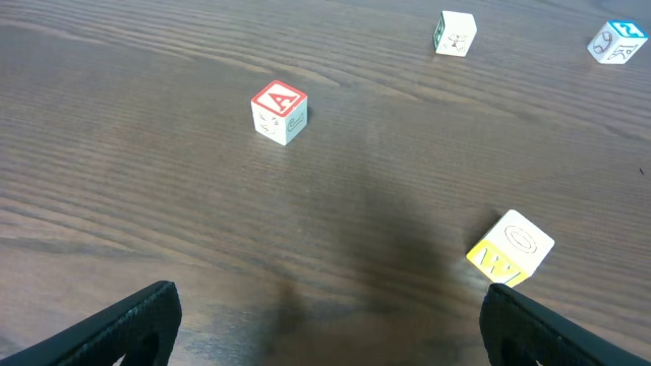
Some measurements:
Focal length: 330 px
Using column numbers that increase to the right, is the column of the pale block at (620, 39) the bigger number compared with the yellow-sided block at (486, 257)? yes
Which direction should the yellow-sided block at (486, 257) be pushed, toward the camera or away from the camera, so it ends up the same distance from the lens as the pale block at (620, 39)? away from the camera
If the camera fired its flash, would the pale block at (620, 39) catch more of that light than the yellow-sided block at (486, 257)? no
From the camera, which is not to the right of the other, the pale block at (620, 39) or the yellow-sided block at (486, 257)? the yellow-sided block
